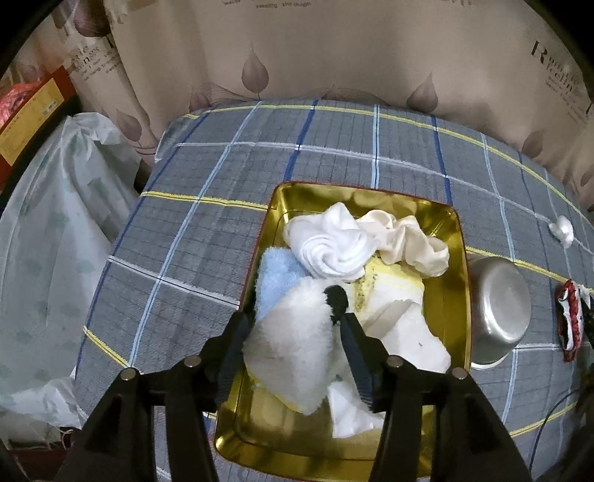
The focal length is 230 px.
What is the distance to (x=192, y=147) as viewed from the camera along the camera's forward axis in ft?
1.042

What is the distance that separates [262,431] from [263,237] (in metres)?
0.168

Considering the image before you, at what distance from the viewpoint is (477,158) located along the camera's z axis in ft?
0.839

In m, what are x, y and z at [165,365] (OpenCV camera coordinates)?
(-0.128, 0.110, 0.181)

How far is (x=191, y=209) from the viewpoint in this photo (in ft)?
0.853

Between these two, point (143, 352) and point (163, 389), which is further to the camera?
point (143, 352)

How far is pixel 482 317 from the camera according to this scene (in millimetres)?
141

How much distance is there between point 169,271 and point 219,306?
3.04 inches

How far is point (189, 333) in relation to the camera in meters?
0.195

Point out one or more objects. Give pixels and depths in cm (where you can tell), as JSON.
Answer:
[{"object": "gold tray", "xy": [260, 438], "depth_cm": 14.8}, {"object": "upturned metal bowl", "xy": [494, 308]}, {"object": "rolled white cloth", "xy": [330, 248], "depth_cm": 15.3}, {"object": "cream cloth", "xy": [408, 241], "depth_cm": 15.3}, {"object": "plastic bag", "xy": [45, 241]}, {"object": "blue towel", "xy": [275, 278], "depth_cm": 17.3}]

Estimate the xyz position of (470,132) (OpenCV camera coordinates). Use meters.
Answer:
(0.315, -0.218, 0.266)

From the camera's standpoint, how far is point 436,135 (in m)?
0.276

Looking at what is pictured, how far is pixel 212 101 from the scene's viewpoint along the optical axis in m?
0.375

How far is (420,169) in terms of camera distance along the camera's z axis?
25.3 cm

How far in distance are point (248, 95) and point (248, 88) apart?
0.052 feet

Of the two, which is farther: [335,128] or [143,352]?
[335,128]

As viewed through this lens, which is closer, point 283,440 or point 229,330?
point 229,330
